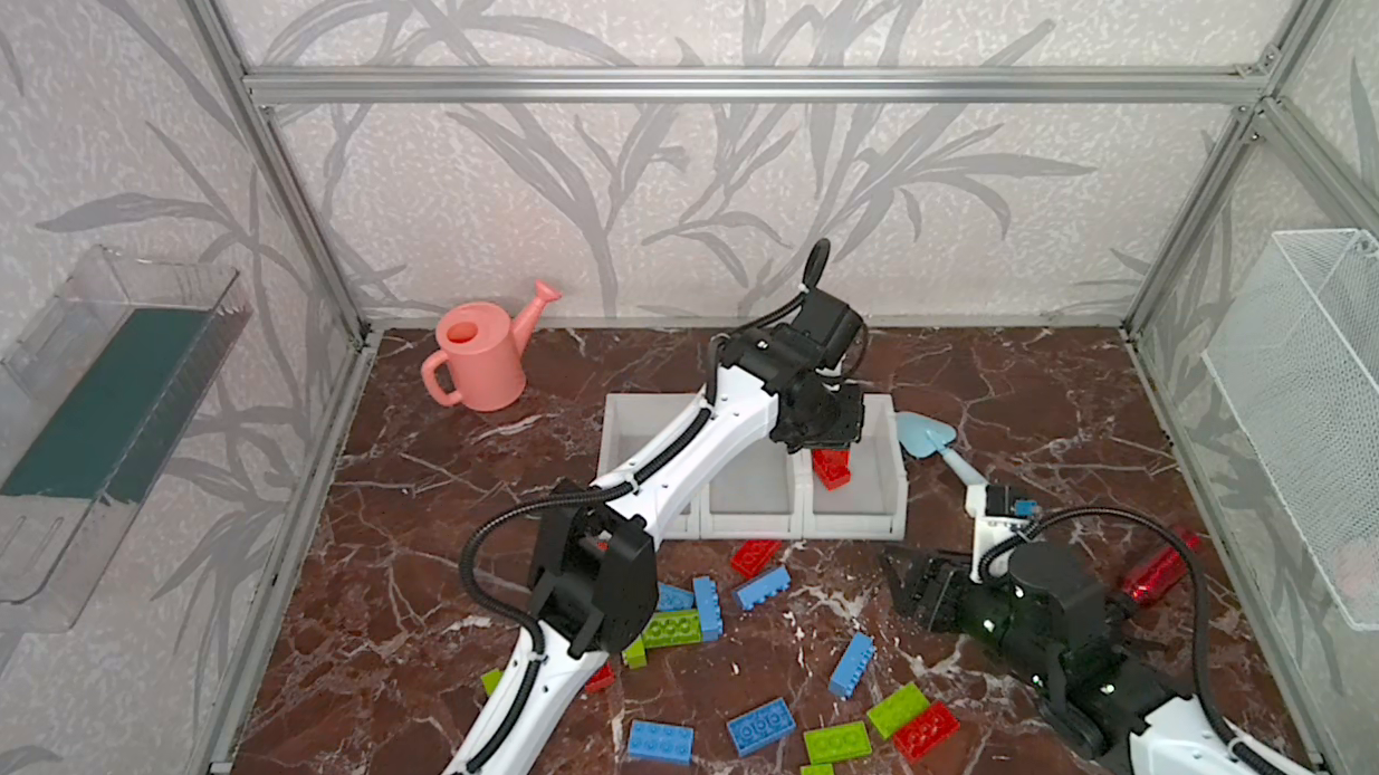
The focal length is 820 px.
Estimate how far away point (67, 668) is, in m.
0.73
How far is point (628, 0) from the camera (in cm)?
90.6
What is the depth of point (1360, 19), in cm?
85.3
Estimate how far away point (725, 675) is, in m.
0.90
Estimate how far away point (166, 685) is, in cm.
86.0
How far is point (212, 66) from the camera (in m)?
0.92
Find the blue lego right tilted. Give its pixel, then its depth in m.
(858, 654), 0.878 m
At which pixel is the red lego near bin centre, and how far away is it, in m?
(753, 558), 0.956 m
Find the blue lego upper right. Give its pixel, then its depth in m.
(778, 581), 0.936 m
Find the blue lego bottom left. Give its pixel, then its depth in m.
(648, 740), 0.835 m
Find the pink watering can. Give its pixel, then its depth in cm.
(485, 351), 105.6 cm
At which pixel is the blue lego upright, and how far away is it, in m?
(705, 593), 0.937 m
